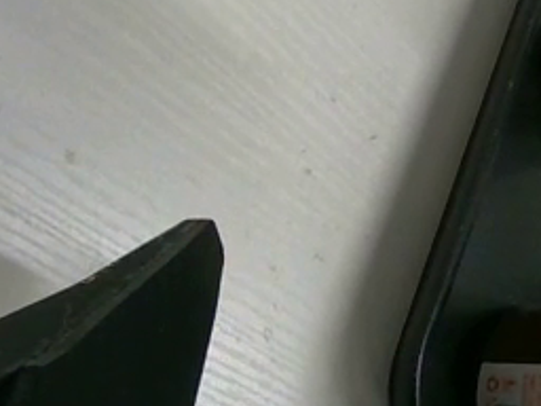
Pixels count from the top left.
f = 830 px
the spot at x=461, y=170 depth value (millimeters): 253
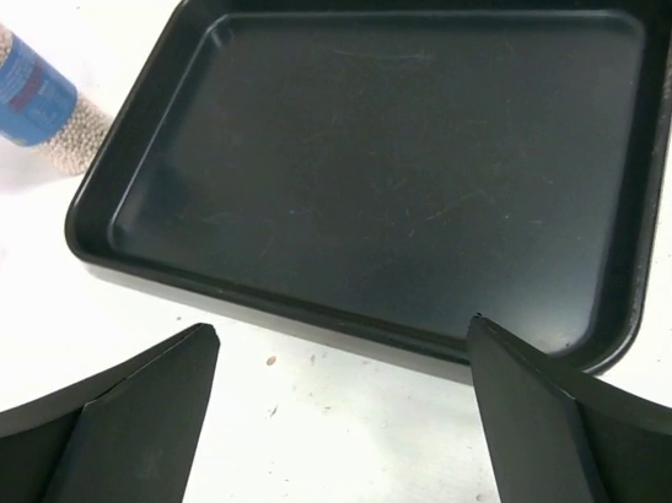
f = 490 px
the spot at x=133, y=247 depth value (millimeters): 328
